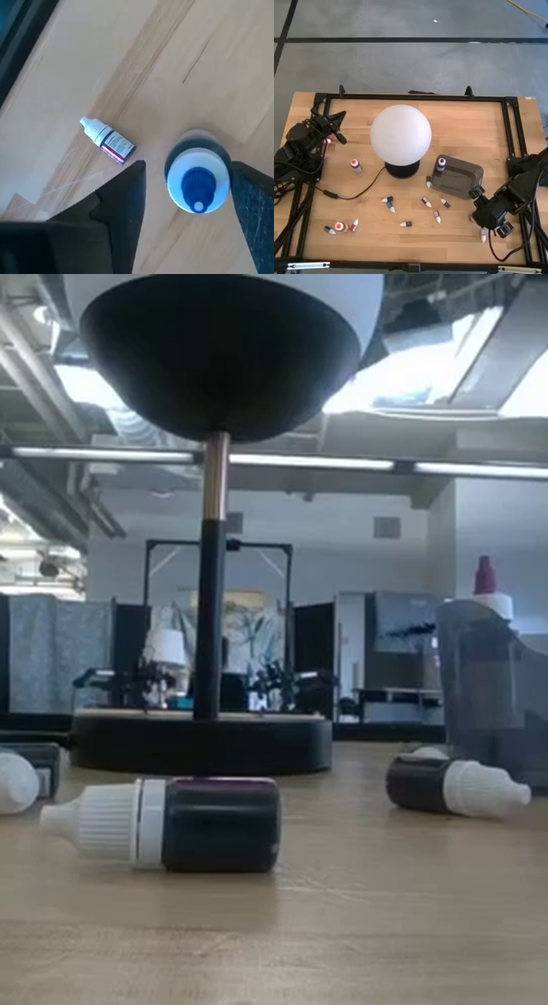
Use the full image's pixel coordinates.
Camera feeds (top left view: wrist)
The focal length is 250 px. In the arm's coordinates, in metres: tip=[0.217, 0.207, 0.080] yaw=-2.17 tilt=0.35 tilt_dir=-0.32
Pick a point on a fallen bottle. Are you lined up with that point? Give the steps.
Fallen bottle: pixel (106, 141)
Spot straight below the gripper: (187, 178)
Error right in the picture ≈ -0.060 m
Error up in the picture ≈ 0.012 m
Picture right, in the arm's axes = (cos(yaw), sin(yaw)) = (cos(-2.17), sin(-2.17)) = (-0.564, -0.826)
Picture up, in the arm's axes = (-sin(yaw), cos(yaw)) = (0.826, -0.564)
Move = error right * picture right + error up * picture up = -0.060 * (-0.564, -0.826) + 0.012 * (0.826, -0.564) = (0.044, 0.043) m
Goal = tip + move = (0.217, 0.207) + (0.044, 0.043) = (0.261, 0.250) m
Length of the move = sqrt(0.044^2 + 0.043^2) = 0.062 m
Lined up (within 0.02 m)? 0.062 >= 0.02, so no
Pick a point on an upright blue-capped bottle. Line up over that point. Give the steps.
Upright blue-capped bottle: pixel (197, 180)
Spot straight below the gripper: (187, 178)
Error right in the picture ≈ 0.003 m
Error up in the picture ≈ 0.002 m
Picture right, in the arm's axes = (cos(yaw), sin(yaw)) = (cos(-2.17), sin(-2.17)) = (-0.564, -0.826)
Picture up, in the arm's axes = (-sin(yaw), cos(yaw)) = (0.826, -0.564)
Move = error right * picture right + error up * picture up = 0.003 * (-0.564, -0.826) + 0.002 * (0.826, -0.564) = (0.000, -0.004) m
Goal = tip + move = (0.217, 0.207) + (0.000, -0.004) = (0.217, 0.203) m
Length of the move = sqrt(0.000^2 + (-0.004)^2) = 0.004 m
Already lined up (within 0.02 m)? 0.004 < 0.02, so yes
